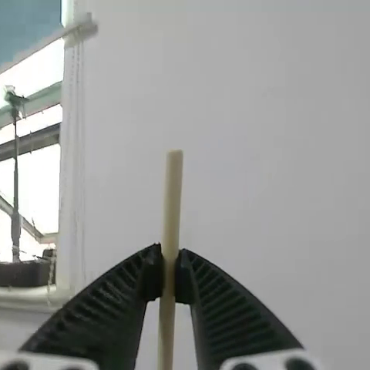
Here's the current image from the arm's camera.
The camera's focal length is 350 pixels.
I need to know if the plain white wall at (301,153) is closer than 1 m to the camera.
Yes.
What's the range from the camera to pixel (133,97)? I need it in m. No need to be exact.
0.58
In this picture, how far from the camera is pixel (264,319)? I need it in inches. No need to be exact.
4
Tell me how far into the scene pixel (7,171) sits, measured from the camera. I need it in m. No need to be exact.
0.96
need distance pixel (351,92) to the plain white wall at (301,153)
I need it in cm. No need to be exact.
9
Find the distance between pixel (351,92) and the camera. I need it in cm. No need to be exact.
39
